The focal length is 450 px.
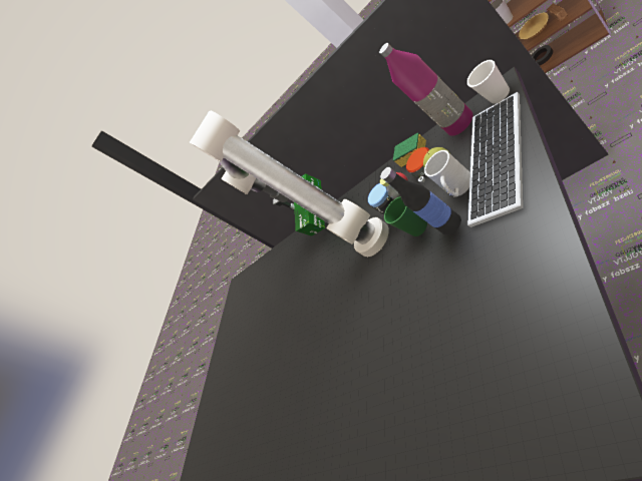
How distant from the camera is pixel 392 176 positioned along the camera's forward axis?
0.97 m

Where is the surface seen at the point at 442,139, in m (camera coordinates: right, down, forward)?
(0.352, -0.290, 1.283)

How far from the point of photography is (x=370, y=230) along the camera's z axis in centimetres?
125.7

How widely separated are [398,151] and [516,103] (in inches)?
14.76

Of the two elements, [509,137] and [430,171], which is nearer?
[509,137]

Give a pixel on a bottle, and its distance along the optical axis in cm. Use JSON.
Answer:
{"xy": [423, 202], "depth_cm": 100.1}

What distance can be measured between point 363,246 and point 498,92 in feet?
1.75

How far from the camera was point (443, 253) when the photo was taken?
1055 mm

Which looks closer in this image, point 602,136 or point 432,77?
point 432,77

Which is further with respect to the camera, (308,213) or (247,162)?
(308,213)

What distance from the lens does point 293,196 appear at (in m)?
1.20

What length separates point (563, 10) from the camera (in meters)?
2.05

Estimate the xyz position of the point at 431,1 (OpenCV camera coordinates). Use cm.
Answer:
(34.3, -73.8, 137.7)

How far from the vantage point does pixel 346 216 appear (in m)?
1.22

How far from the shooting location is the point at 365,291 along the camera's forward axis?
122.5 cm

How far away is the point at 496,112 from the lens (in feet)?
3.69

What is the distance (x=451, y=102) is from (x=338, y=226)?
0.45m

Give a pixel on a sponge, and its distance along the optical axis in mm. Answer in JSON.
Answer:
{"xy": [407, 148], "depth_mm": 1332}

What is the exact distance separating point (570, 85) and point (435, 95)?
1.33m
